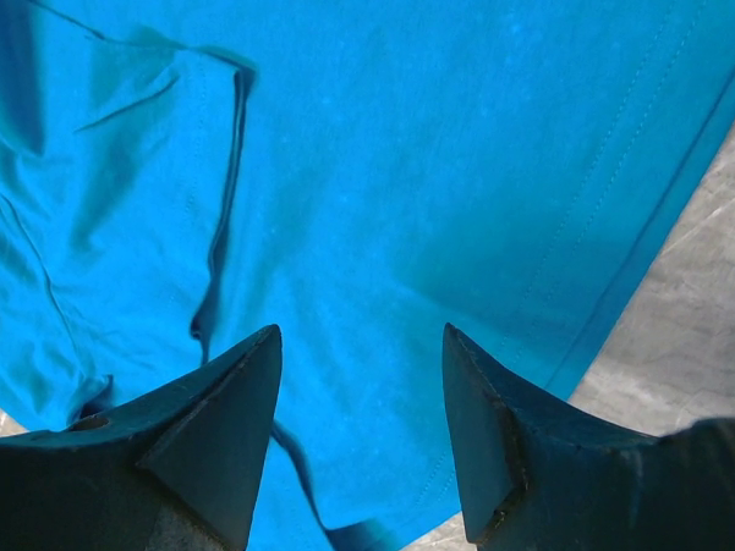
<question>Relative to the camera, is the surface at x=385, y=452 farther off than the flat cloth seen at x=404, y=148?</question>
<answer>yep</answer>
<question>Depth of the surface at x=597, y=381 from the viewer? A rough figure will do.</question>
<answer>Looks like 164 millimetres.</answer>
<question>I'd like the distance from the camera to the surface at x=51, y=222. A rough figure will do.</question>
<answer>Around 247 millimetres.</answer>
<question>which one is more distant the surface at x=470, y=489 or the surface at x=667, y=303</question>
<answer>Probably the surface at x=667, y=303.</answer>
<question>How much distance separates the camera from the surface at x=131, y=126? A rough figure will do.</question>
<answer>201 millimetres.</answer>
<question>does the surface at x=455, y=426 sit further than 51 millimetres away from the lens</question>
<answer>yep</answer>
